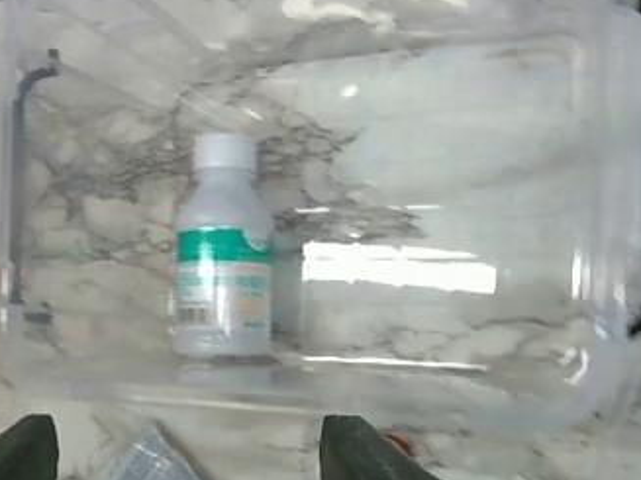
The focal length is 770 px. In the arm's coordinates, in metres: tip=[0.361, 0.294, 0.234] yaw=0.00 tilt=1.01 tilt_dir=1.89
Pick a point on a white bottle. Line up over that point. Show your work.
White bottle: at (226, 222)
Spot straight below the gripper: (417, 395)
Error right in the image ≈ -0.072 m
Error up in the image ≈ 0.077 m
Image right, in the arm's axes = (cos(yaw), sin(yaw)) = (cos(0.00), sin(0.00)) = (1.000, 0.000)
Image up, in the arm's axes = (-sin(yaw), cos(yaw)) = (0.000, 1.000)
Move = error right × image right + error up × image up = -0.072 × (1.000, 0.000) + 0.077 × (0.000, 1.000) = (-0.072, 0.077) m
Goal = tip + move = (0.361, 0.294) + (-0.072, 0.077) = (0.289, 0.371) m
Length of the move = √((-0.072)² + 0.077²) = 0.105 m
Already lined up (within 0.02 m)? 0.105 ≥ 0.02, so no
